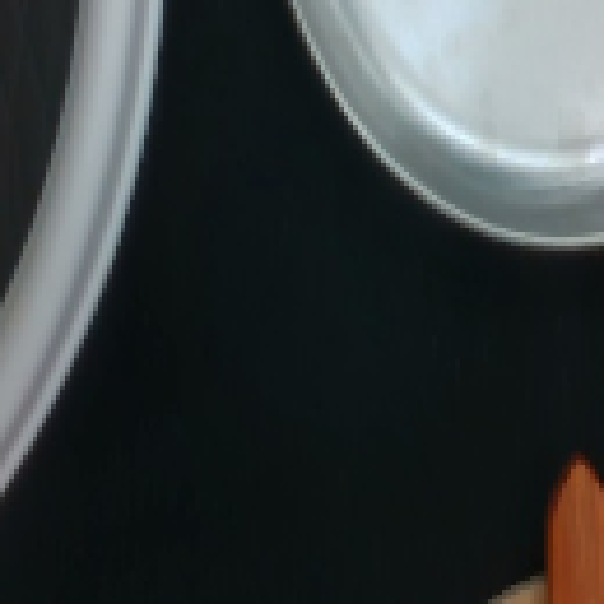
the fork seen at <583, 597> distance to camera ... 0.307 m
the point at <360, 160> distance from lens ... 0.317 m
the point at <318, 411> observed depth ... 0.318 m
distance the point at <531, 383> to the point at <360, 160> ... 0.063 m
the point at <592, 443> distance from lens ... 0.315 m
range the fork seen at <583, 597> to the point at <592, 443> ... 0.028 m
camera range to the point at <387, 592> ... 0.318 m
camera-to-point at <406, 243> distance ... 0.317 m
